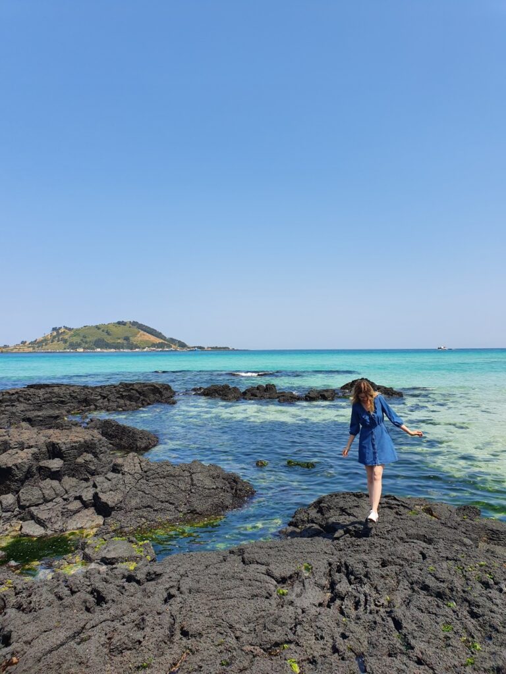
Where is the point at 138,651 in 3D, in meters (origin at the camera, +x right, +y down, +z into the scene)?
(-1.29, 3.52, 4.55)

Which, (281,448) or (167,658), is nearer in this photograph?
(167,658)

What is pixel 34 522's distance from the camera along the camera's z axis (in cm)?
962

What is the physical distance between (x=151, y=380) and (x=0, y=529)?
50.5 metres

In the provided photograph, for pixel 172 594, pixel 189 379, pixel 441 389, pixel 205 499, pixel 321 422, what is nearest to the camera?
pixel 172 594

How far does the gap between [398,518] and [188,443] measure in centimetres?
1230

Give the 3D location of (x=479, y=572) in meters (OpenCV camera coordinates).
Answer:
(3.28, 3.42, 5.90)

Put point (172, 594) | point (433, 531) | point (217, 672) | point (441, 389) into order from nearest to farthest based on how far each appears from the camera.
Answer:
point (217, 672), point (172, 594), point (433, 531), point (441, 389)

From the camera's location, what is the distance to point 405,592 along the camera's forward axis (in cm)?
549

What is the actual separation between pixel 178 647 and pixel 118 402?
100ft

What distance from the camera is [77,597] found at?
575 cm

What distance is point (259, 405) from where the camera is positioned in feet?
108

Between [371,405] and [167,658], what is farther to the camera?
[371,405]

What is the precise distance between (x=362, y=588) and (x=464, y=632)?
132 centimetres

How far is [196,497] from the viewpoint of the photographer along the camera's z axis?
10.9m

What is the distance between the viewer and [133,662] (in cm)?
442

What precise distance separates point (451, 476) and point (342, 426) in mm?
9985

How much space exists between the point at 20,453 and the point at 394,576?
36.4 feet

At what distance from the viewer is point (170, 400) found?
118 ft

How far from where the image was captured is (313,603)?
5.41m

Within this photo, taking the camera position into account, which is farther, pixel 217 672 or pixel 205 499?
pixel 205 499

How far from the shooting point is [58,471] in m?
11.7

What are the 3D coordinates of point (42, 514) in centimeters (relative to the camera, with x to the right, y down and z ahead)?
(-508, 429, 984)
